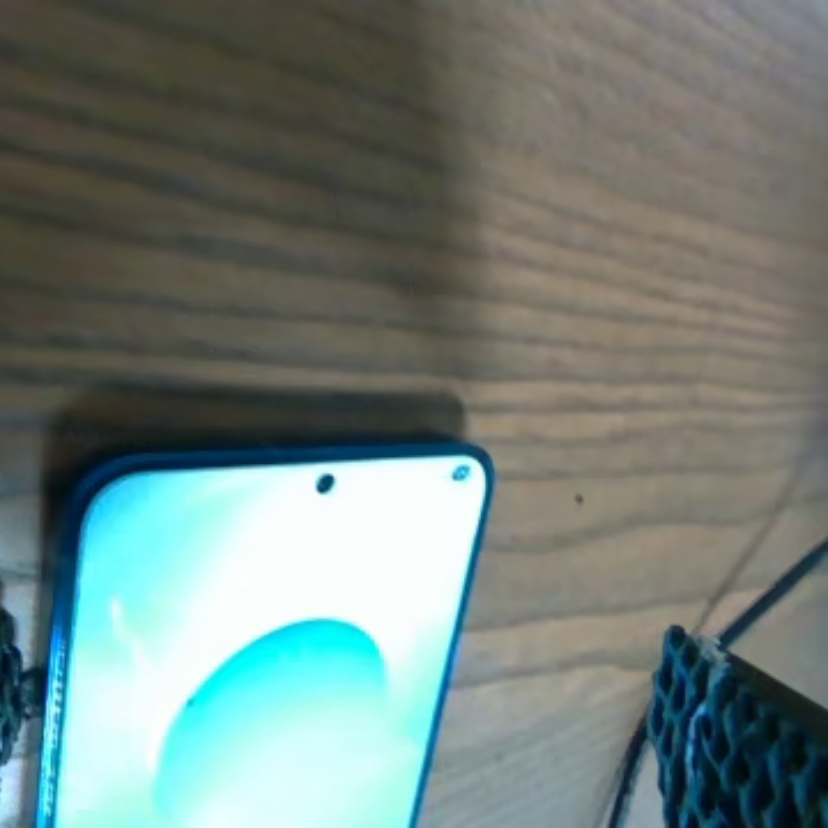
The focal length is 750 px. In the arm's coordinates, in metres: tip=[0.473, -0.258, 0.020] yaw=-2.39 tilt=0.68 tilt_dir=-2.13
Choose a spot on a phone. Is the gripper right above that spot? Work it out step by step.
Phone: pixel (265, 566)
Spot straight below the gripper: (254, 616)
Error right in the picture ≈ 0.002 m
Error up in the picture ≈ 0.008 m
Picture right, in the arm's axes = (cos(yaw), sin(yaw)) = (cos(-2.39), sin(-2.39)) = (-0.731, -0.683)
Picture up, in the arm's axes = (-sin(yaw), cos(yaw)) = (0.683, -0.731)
Move = error right · picture right + error up · picture up = 0.002 · (-0.731, -0.683) + 0.008 · (0.683, -0.731) = (0.004, -0.007) m
Goal = tip + move = (0.473, -0.258) + (0.004, -0.007) = (0.477, -0.265) m
Length of the move = √(0.004² + (-0.007)²) = 0.008 m
Lined up (within 0.02 m)? 0.008 < 0.02, so yes
